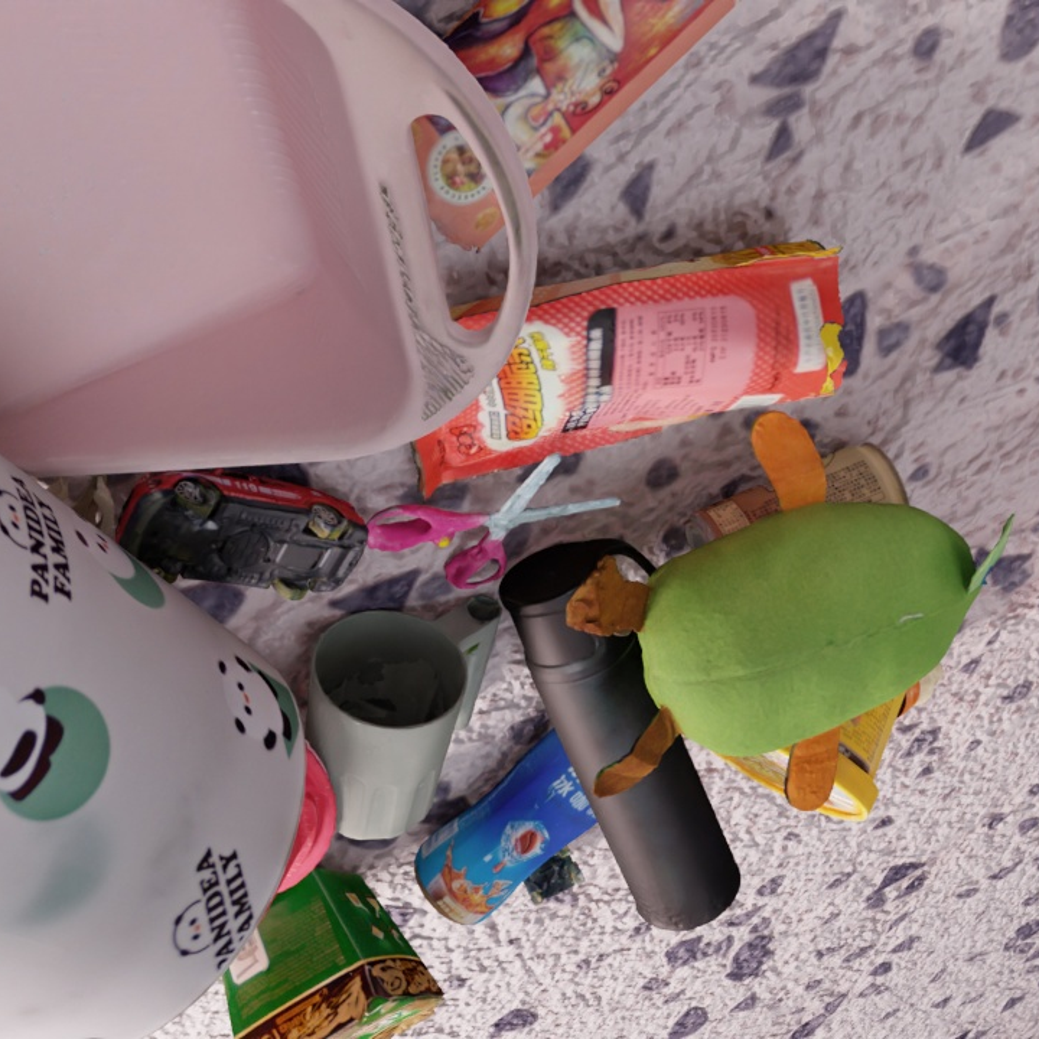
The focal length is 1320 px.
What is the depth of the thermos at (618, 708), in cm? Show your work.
Edge pixels: (559, 542), (712, 920)
Actual size across the line of sight ≈ 23.5 cm
Apparent size = √((712 − 559)² + (920 − 542)²) = 408 px
Depth = focal length × actual size / apparent size = 1320 × 23.5 / 408 = 76.0 cm
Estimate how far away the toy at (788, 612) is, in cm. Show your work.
Edge pixels: (800, 423), (596, 796)
Actual size across the line of sight ≈ 22.2 cm
Apparent size = √((800 − 596)² + (796 − 423)²) = 425 px
Depth = focal length × actual size / apparent size = 1320 × 22.2 / 425 = 69.0 cm
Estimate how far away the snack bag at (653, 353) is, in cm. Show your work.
Edge pixels: (414, 441), (838, 334)
Actual size across the line of sight ≈ 20.7 cm
Apparent size = √((838 − 414)² + (441 − 334)²) = 437 px
Depth = focal length × actual size / apparent size = 1320 × 20.7 / 437 = 62.5 cm
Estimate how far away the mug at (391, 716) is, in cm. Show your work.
Edge pixels: (466, 597), (391, 839)
Actual size across the line of sight ≈ 14.2 cm
Apparent size = √((466 − 391)² + (839 − 597)²) = 253 px
Depth = focal length × actual size / apparent size = 1320 × 14.2 / 253 = 74.1 cm
